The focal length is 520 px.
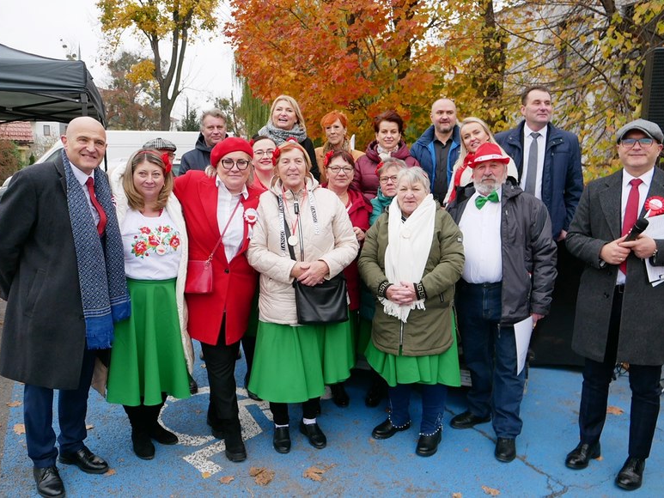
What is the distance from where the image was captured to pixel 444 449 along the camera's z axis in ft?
12.2

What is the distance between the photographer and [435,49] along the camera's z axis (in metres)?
6.80

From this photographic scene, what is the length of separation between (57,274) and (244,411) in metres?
2.02

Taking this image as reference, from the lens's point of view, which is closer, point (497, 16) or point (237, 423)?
point (237, 423)

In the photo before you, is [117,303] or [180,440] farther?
[180,440]

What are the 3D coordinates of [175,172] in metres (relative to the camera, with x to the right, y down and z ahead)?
(-2.99, -1.47, 9.96)

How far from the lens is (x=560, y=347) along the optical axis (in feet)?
17.1

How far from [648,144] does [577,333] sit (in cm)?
120

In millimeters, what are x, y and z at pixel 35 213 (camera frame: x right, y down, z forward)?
(-1616, -194, 2836)

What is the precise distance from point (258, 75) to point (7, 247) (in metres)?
5.42

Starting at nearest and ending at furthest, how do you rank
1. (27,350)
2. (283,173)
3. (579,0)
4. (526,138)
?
(27,350)
(283,173)
(526,138)
(579,0)

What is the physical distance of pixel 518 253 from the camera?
340 cm

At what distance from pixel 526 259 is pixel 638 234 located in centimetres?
68

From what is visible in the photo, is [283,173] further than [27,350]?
Yes

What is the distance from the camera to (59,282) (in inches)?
113

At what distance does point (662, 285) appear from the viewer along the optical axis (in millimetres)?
3013

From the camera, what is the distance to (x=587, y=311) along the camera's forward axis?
3238 mm

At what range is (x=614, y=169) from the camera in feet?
17.0

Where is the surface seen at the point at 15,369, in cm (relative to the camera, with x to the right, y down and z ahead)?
(-177, 68, 292)

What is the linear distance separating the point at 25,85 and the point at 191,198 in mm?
3501

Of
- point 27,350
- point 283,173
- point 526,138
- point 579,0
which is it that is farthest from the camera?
point 579,0

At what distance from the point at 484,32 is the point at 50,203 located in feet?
20.2

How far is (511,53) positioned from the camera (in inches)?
283
